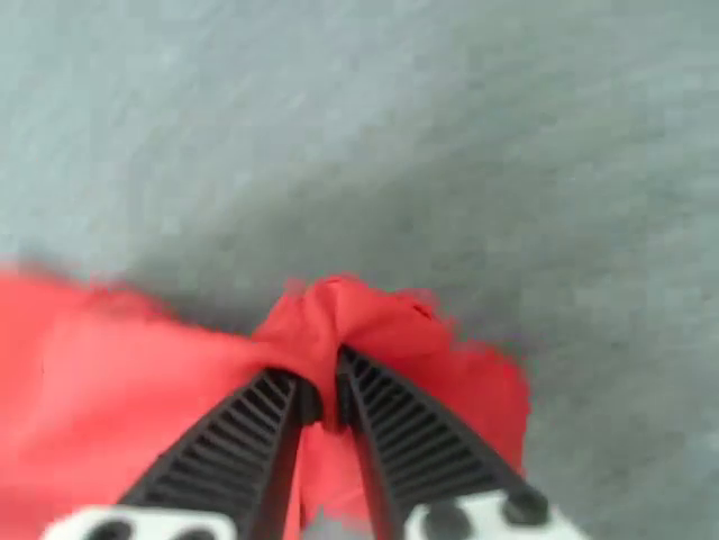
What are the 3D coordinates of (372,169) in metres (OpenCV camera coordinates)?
(0.007, -0.052, 0.260)

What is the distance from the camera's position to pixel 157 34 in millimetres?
297

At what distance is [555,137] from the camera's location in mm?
242

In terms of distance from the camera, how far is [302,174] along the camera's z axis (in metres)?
0.27

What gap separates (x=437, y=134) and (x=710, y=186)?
0.407ft

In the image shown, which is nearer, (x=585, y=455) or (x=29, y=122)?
(x=585, y=455)

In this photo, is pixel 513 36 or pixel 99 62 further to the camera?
pixel 99 62

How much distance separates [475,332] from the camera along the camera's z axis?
240 millimetres

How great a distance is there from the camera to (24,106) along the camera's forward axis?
311 mm

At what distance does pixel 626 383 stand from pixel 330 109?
0.636ft

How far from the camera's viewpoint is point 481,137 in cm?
25.0

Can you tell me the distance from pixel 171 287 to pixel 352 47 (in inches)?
6.33

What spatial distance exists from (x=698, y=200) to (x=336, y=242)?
0.17 metres

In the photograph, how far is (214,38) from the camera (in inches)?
11.36

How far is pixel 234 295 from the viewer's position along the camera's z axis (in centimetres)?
26.8

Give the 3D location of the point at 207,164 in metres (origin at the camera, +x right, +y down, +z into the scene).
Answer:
(-0.083, -0.059, 0.280)

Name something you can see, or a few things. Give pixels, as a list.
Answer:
- red shirt (102, 372)

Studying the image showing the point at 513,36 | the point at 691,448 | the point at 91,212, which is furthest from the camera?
the point at 91,212
